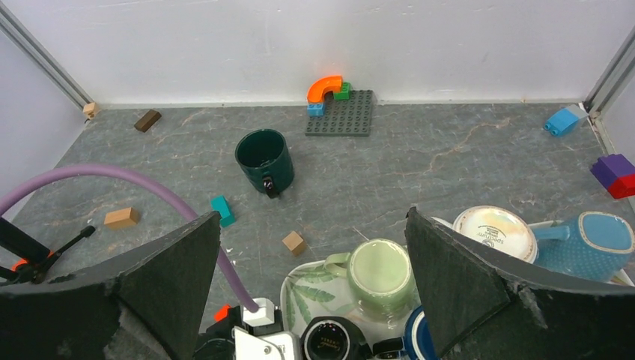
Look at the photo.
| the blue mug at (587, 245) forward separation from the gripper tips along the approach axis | 0.08 meters |
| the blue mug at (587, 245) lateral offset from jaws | right: 0.30 meters |
